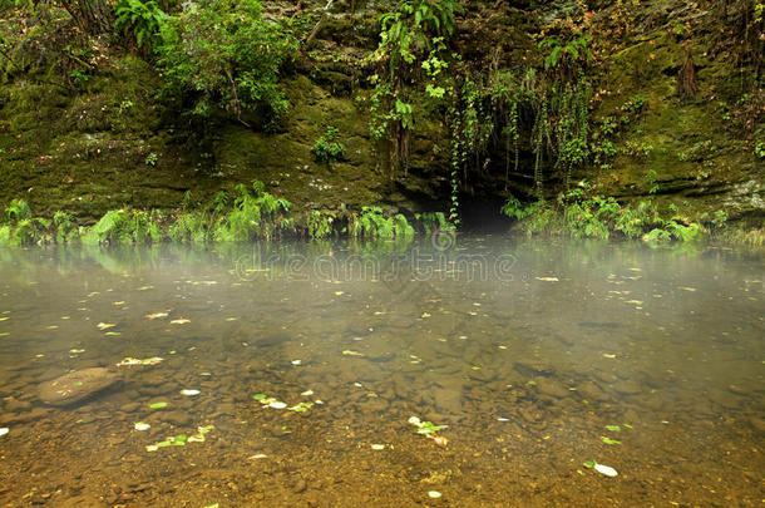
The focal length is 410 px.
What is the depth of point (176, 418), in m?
1.925
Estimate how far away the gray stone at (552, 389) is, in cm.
226.0
